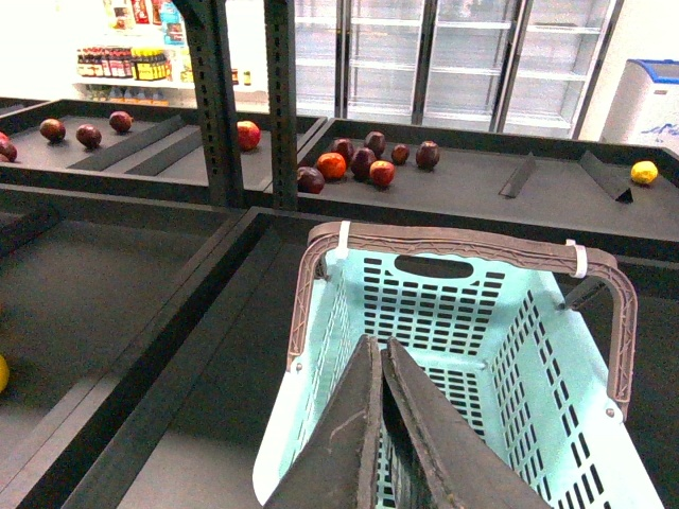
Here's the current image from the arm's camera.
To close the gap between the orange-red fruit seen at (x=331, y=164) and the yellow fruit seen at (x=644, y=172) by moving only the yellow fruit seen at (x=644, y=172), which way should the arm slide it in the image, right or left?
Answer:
left
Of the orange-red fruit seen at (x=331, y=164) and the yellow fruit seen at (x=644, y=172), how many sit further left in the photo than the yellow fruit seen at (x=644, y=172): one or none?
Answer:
one
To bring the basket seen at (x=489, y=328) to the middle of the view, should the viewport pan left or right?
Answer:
right
